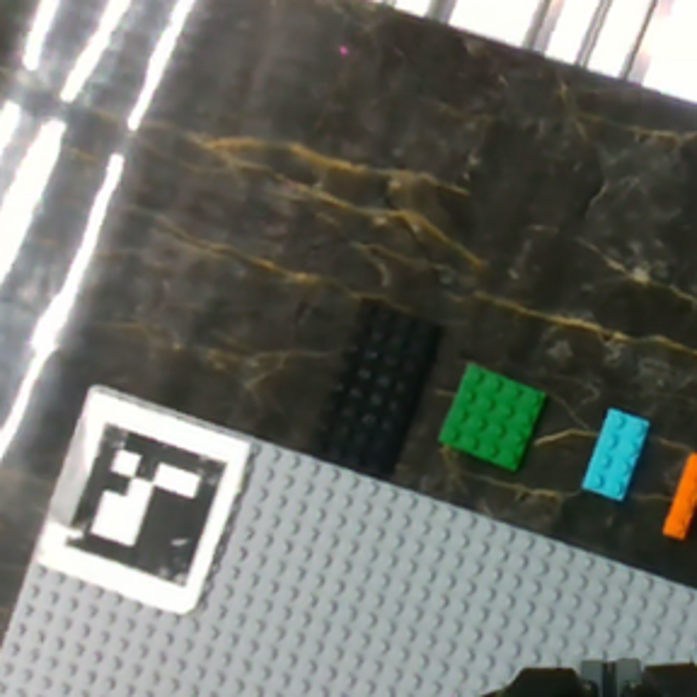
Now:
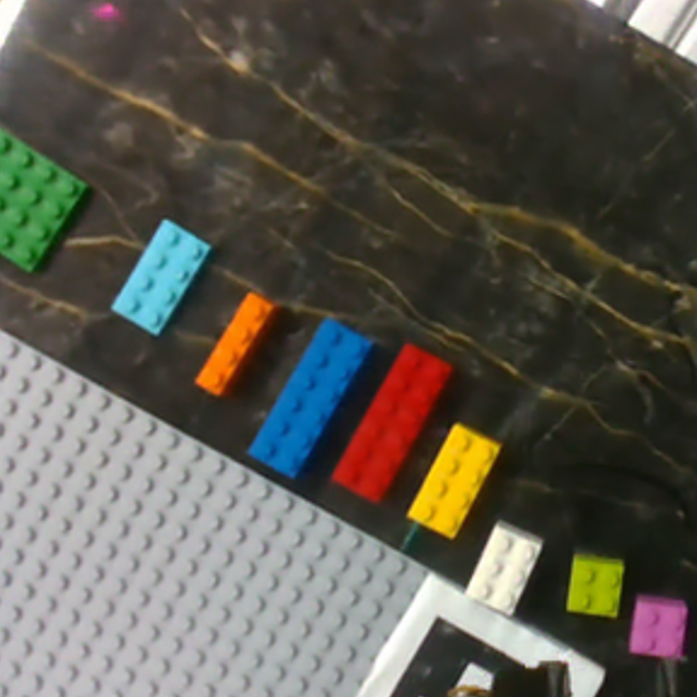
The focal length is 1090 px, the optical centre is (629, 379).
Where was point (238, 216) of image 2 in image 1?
[663, 394]
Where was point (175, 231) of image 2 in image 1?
[620, 416]
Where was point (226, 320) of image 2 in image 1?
[672, 478]
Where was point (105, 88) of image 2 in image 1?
[542, 317]
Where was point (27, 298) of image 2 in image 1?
[513, 492]
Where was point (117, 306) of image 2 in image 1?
[586, 484]
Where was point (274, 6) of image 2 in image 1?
[659, 227]
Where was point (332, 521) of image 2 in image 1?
out of view
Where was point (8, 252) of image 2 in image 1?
[496, 459]
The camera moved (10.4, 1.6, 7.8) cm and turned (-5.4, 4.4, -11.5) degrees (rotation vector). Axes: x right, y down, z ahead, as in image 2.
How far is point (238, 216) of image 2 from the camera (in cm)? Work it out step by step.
In image 1: (663, 394)
Lens distortion: small
With the camera's turn undone = (663, 394) rotated by (5.4, -4.4, 11.5) degrees = (586, 290)
Disparity in x = 586 - 238 = 348 px
Pixels from centre = 586 - 629 = -43 px
Depth = (focal length · move right - pixels from centre · move ahead) / disparity = (1090 · 10.4 - (-43) · 7.8) / 348 = (11336 - (-335.4)) / 348 = 11671.4 / 348 = 33.5 cm
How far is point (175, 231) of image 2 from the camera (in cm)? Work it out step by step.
In image 1: (620, 416)
Lens distortion: small
With the camera's turn undone = (620, 416) rotated by (5.4, -4.4, 11.5) degrees = (540, 303)
Disparity in x = 540 - 175 = 365 px
Pixels from centre = 540 - 629 = -89 px
Depth = (focal length · move right - pixels from centre · move ahead) / disparity = (1090 · 10.4 - (-89) · 7.8) / 365 = (11336 - (-694.2)) / 365 = 12030.2 / 365 = 33.0 cm
